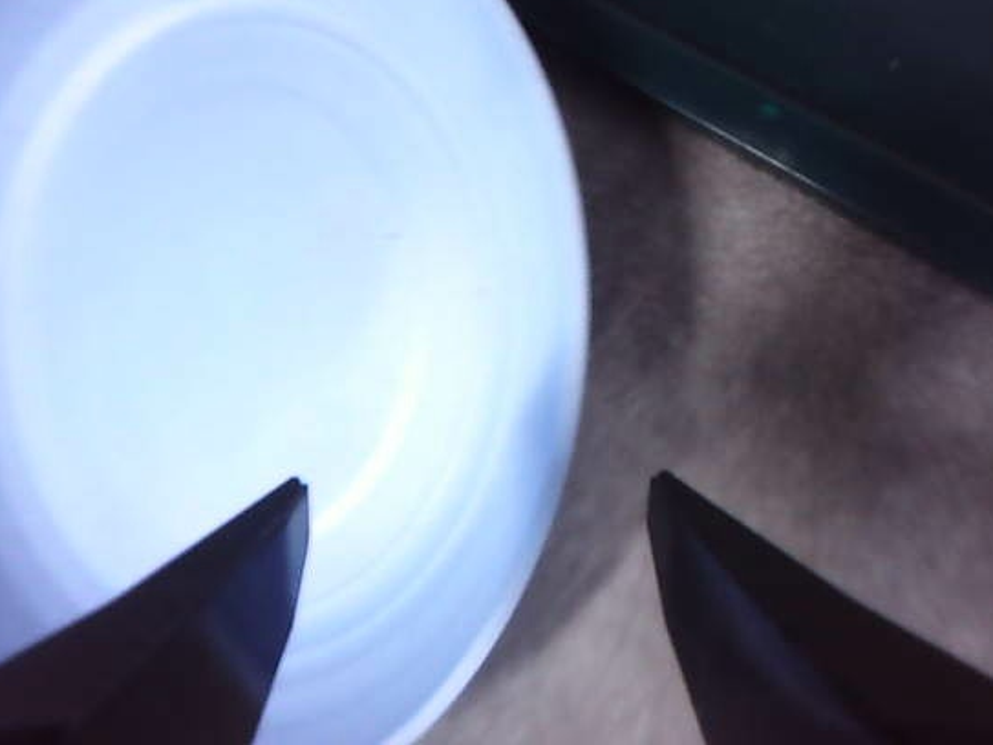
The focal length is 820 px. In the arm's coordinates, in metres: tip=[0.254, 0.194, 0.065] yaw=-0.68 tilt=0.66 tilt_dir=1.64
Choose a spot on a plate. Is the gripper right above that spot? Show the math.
Plate: at (233, 205)
Spot straight below the gripper: (537, 486)
Gap right in the image ≈ -0.082 m
Gap up in the image ≈ 0.058 m
Image right, in the arm's axes = (cos(yaw), sin(yaw)) = (cos(-0.68), sin(-0.68)) = (0.778, -0.629)
Image up, in the arm's axes = (-sin(yaw), cos(yaw)) = (0.629, 0.778)
Move = gap right × image right + gap up × image up = -0.082 × (0.778, -0.629) + 0.058 × (0.629, 0.778) = (-0.027, 0.097) m
Target = tip + move = (0.254, 0.194) + (-0.027, 0.097) = (0.227, 0.291) m
Distance to move = √((-0.027)² + 0.097²) = 0.101 m
Lined up (within 0.02 m)? 0.101 ≥ 0.02, so no
